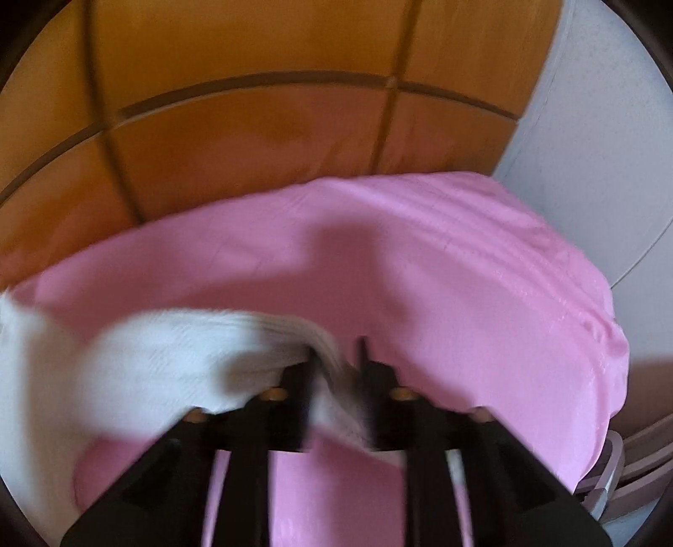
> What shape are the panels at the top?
Roughly rectangular
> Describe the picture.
A blurry black gripper is over a white cloth lying on a large pink padded surface, with glossy orange-brown panels behind it and a pale wall to the right.
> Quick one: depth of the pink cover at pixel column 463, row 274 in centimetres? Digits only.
26.0
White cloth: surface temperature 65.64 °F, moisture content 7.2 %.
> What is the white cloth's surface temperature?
65.64 °F
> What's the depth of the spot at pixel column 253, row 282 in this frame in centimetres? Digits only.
22.8
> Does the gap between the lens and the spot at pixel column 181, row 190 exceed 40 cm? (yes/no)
No.
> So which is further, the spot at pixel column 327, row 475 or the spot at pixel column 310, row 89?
spot at pixel column 310, row 89
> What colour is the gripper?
The gripper is black.
